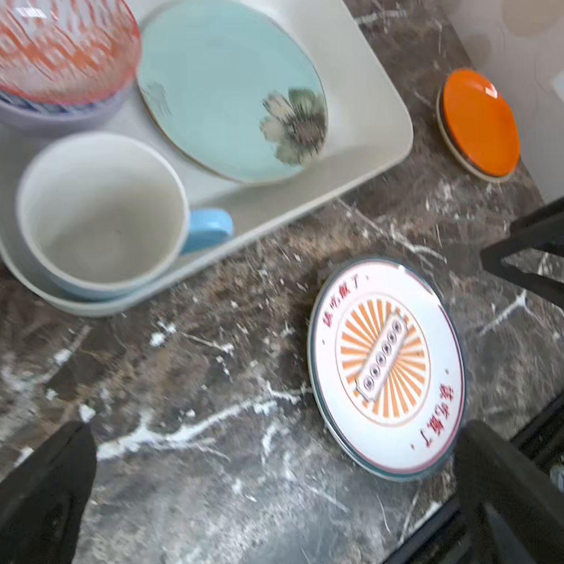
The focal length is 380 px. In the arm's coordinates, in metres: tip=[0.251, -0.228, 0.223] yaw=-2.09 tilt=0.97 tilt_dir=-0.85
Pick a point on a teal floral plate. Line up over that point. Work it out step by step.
Teal floral plate: pixel (229, 83)
Going straight down, the gripper lands at: (141, 428)
Offset right in the image ≈ 0.044 m
Offset up in the image ≈ 0.289 m
Image right, in the arm's axes = (cos(yaw), sin(yaw)) = (cos(-2.09), sin(-2.09)) = (-0.496, -0.868)
Image up, in the arm's axes = (-sin(yaw), cos(yaw)) = (0.868, -0.496)
Move = offset right * image right + offset up * image up = 0.044 * (-0.496, -0.868) + 0.289 * (0.868, -0.496) = (0.229, -0.182) m
New position = tip + move = (0.251, -0.228) + (0.229, -0.182) = (0.480, -0.410) m
Length of the move = sqrt(0.229^2 + (-0.182)^2) = 0.293 m
Lined up to begin with (within 0.02 m)? 0.293 >= 0.02, so no
